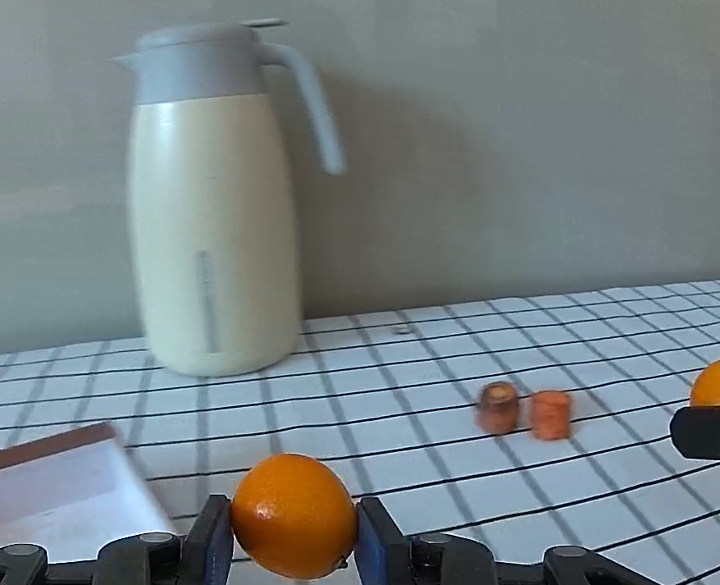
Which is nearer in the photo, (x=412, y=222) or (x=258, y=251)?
(x=258, y=251)

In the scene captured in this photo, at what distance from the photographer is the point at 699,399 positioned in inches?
8.11

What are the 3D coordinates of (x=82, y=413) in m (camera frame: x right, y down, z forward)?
(-0.209, 0.088, 0.424)

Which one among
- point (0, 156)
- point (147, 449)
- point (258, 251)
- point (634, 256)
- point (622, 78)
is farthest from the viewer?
point (634, 256)

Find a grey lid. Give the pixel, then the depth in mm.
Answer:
(197, 68), 418 mm

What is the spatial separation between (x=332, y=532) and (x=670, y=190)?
2.249ft

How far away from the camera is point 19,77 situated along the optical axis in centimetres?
48.9

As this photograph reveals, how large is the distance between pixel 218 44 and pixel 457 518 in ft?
1.171

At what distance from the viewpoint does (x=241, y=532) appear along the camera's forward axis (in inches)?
5.33

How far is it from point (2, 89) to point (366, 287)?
1.354ft

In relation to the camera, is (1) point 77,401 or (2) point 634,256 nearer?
(1) point 77,401

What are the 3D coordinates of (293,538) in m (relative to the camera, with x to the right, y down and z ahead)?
(-0.015, 0.056, 0.132)

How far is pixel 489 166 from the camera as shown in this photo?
616 mm

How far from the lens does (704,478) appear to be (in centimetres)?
33.4

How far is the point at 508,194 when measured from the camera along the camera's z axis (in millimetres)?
629

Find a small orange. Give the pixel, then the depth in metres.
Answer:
[293,515], 0.134 metres

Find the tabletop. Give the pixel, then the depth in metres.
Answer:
(489,506), 0.323 metres

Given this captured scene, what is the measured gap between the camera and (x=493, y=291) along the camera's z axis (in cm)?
65.6

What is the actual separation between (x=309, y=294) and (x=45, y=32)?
36.8 centimetres

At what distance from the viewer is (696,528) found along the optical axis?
11.44 inches
